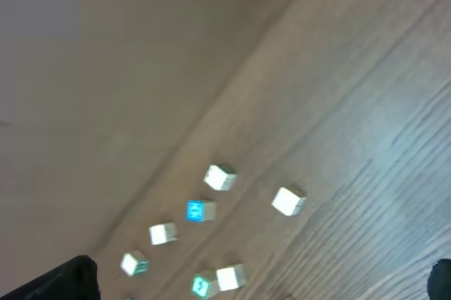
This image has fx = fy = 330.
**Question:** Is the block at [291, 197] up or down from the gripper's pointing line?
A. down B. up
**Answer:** A.

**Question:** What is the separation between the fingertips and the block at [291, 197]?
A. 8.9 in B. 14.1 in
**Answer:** B.

